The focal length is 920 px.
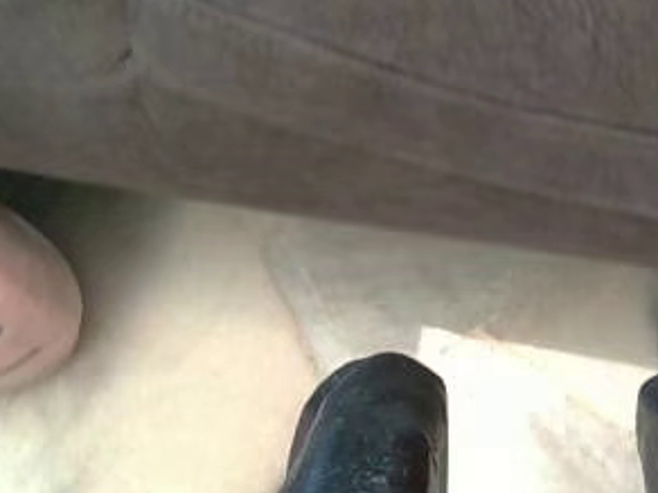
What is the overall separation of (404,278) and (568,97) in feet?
1.448

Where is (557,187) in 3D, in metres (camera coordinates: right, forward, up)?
(0.075, 0.295, 0.020)

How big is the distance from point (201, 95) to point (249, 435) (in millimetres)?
438

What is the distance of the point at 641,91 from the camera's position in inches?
10.07

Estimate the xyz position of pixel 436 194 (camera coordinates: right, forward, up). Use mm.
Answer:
(39, 330, 19)

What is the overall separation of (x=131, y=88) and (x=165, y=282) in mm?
446

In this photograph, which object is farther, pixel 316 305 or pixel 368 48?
pixel 316 305

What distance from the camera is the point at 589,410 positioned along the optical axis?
2.067 feet

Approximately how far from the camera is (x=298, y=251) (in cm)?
74.3

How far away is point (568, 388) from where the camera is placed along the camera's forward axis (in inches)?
25.16

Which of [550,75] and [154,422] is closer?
[550,75]

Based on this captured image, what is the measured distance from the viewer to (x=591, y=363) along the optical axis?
25.07 inches

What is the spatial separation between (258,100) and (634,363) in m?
0.409

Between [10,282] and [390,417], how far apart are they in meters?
0.603

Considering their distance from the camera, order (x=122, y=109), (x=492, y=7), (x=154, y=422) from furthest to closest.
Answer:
(x=154, y=422), (x=122, y=109), (x=492, y=7)

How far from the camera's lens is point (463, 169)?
307 mm

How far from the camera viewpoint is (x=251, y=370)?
2.412 feet

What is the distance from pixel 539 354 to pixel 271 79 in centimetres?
40.2

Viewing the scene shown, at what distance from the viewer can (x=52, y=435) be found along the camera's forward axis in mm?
784

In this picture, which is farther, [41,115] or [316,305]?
[316,305]

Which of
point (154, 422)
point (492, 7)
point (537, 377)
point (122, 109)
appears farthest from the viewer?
point (154, 422)

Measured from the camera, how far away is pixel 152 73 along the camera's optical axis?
1.108 ft

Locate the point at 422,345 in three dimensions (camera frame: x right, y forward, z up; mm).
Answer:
(70, 685, -75)
